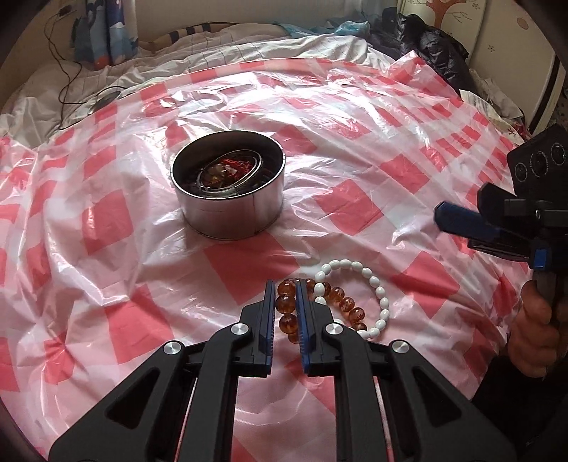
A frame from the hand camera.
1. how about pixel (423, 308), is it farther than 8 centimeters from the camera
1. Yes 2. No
1
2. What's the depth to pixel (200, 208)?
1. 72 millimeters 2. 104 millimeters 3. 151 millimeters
3
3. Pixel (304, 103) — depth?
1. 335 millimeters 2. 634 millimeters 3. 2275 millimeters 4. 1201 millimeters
1
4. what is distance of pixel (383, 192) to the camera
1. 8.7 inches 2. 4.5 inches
1
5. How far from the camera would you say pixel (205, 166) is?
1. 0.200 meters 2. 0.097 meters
1
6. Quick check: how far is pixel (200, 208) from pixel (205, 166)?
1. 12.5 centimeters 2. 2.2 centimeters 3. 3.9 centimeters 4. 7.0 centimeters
4
